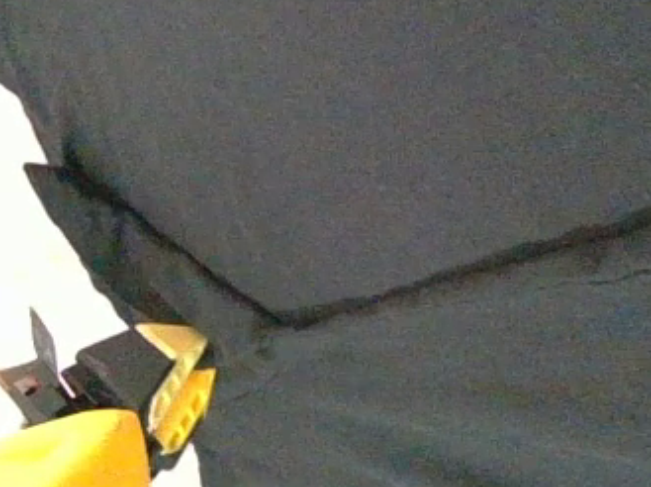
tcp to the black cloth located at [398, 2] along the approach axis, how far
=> 17.0 centimetres
